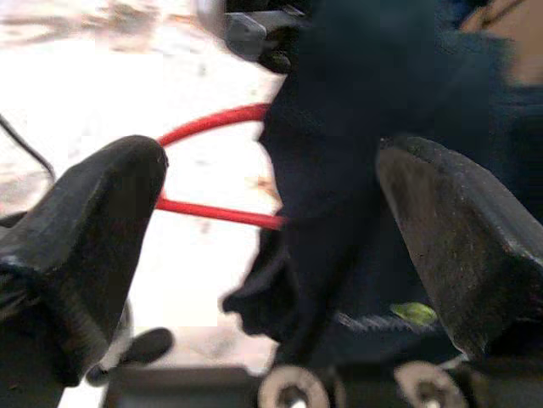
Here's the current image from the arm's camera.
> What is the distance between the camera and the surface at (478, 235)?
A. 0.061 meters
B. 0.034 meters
A
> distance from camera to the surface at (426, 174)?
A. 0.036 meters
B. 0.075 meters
B
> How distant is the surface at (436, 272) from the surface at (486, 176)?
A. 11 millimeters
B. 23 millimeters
B
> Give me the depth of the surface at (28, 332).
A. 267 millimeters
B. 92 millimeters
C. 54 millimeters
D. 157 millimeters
C
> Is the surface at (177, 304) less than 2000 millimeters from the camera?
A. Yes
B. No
A
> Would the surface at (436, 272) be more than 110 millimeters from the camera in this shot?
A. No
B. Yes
A
